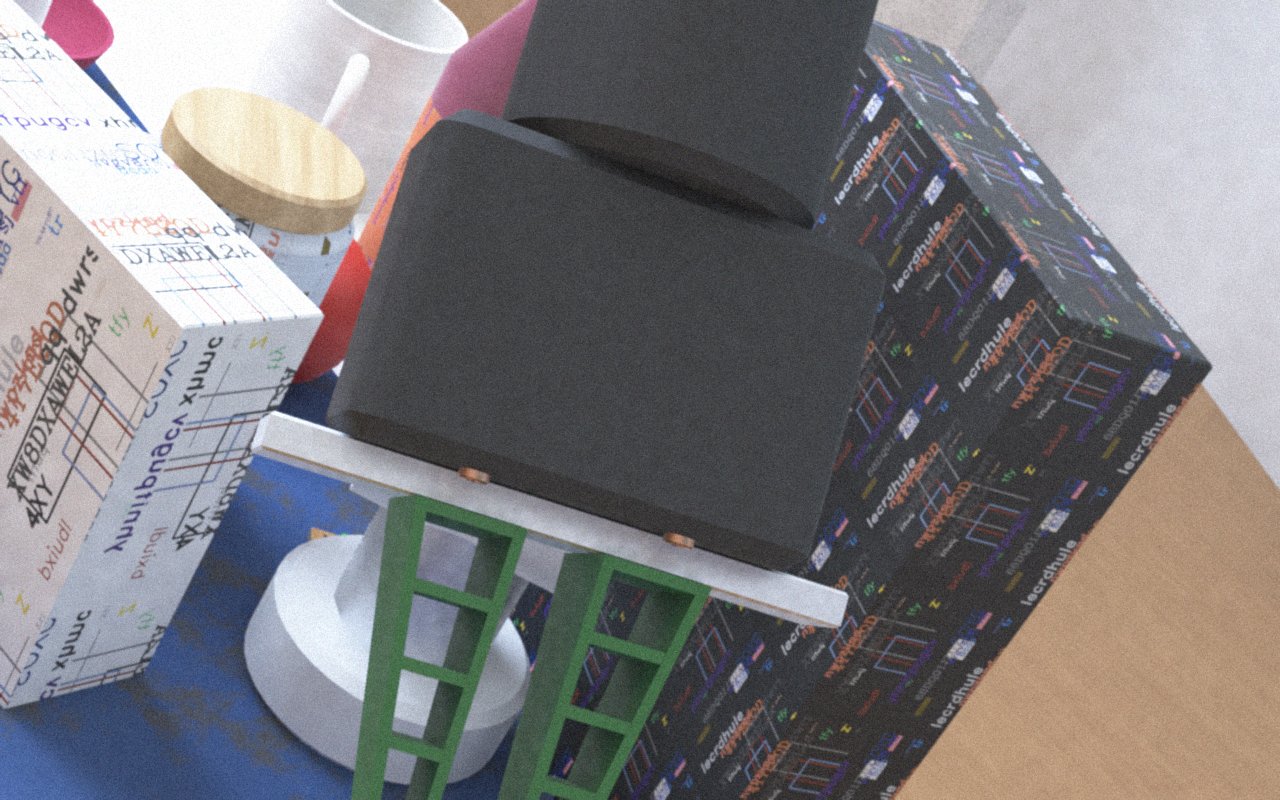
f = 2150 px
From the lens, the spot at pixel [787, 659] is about 67.5 centimetres away.
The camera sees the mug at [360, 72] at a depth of 102.1 centimetres.
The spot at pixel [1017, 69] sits 511.8 centimetres from the camera.
